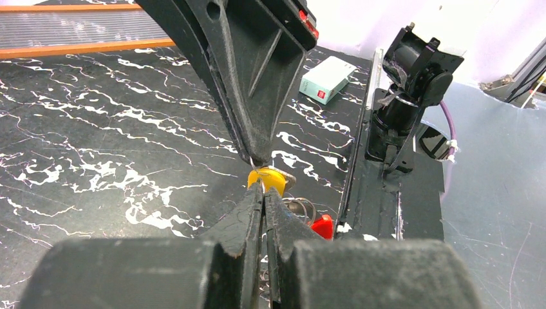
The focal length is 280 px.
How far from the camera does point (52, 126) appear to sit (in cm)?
35.6

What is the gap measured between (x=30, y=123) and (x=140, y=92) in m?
0.144

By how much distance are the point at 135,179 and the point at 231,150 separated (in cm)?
12.3

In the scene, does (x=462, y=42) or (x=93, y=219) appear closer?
(x=93, y=219)

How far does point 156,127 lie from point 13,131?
16.9cm

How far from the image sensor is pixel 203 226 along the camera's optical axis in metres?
0.295

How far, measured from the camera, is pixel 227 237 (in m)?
0.077

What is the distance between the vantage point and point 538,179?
43.2cm

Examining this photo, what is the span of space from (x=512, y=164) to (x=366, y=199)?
29.0cm

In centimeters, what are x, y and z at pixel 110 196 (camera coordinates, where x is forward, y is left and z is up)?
(30.1, 17.2, -4.3)

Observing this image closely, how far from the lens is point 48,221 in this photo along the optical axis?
272 millimetres

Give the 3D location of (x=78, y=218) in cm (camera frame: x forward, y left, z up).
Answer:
(27.9, 19.2, -6.2)

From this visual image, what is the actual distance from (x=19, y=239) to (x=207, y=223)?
173 millimetres

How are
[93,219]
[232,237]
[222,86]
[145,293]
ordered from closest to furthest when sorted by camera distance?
[145,293]
[232,237]
[222,86]
[93,219]

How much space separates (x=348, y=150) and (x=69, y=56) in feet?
1.598

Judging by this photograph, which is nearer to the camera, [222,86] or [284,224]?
[284,224]

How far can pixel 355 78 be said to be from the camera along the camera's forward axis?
1.849 ft

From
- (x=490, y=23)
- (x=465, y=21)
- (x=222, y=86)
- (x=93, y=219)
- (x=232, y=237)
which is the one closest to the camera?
(x=232, y=237)

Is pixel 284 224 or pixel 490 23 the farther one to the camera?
pixel 490 23

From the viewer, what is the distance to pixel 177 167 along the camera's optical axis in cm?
34.2

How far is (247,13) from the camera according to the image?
0.158 metres

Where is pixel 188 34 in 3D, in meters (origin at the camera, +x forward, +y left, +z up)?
(0.152, 0.043, 0.068)

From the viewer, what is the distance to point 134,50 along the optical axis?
51.0cm
